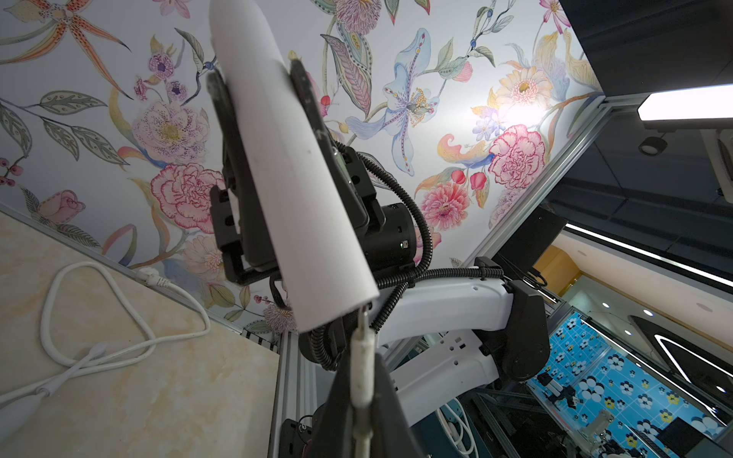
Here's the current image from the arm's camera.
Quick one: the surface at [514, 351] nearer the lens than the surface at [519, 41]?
Yes
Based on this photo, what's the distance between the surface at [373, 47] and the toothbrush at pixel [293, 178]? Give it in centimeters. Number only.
52.9
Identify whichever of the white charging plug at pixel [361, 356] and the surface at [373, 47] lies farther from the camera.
surface at [373, 47]
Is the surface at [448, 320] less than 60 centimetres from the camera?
Yes
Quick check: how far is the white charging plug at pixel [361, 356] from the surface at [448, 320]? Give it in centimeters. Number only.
23.0
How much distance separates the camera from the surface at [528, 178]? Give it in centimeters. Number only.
66.8
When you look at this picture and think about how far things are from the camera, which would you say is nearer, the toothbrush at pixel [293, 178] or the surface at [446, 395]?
toothbrush at pixel [293, 178]
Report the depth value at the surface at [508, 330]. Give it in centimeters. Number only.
29.7
